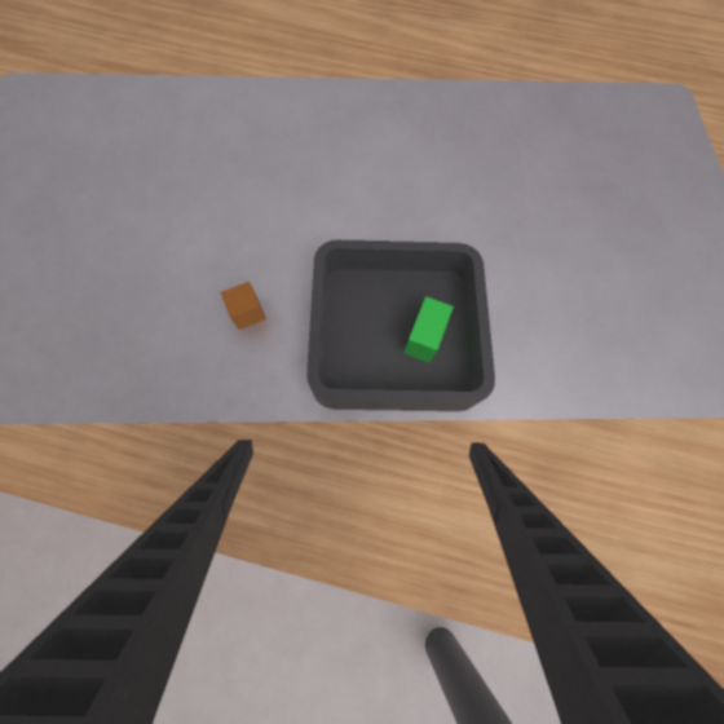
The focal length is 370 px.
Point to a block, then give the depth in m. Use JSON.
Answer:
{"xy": [243, 305], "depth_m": 0.255}

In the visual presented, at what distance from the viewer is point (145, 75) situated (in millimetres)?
349

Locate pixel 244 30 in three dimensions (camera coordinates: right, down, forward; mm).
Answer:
(-117, -332, 372)

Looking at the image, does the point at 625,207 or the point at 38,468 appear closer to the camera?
the point at 38,468

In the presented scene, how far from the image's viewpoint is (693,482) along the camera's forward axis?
0.247m

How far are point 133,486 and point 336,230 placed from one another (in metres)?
0.234

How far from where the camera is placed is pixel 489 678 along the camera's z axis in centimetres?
98.9

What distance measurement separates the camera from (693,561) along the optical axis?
9.15 inches

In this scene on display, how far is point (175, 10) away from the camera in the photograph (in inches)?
14.90

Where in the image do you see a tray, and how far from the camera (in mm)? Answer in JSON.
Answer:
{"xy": [383, 323], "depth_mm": 273}

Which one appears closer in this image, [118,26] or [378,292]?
[378,292]

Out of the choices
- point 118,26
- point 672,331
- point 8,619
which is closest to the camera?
point 672,331

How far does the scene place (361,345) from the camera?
0.268 metres

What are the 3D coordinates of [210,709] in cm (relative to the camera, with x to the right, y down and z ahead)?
(-39.1, 89.3, 95.4)

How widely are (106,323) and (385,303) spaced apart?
0.674 feet

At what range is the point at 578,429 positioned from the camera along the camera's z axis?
0.256 metres

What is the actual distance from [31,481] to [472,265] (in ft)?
1.065

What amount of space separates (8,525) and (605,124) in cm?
160.4

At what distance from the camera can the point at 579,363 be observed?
0.888 feet
